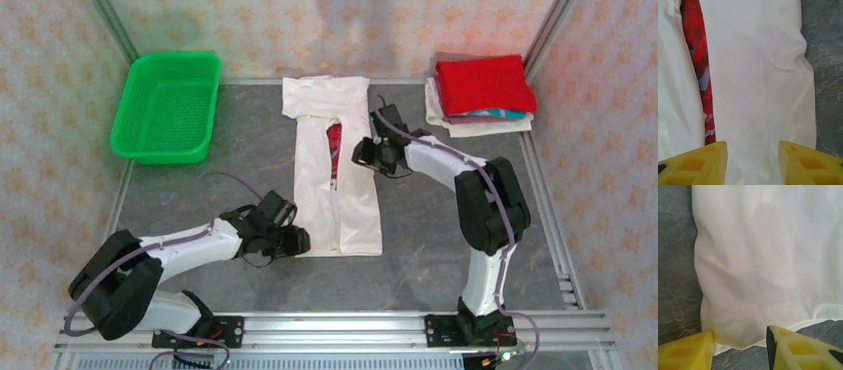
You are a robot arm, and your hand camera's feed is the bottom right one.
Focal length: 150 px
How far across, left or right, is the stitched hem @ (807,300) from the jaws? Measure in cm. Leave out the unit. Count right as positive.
5.7
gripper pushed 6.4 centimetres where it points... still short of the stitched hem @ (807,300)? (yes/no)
No.
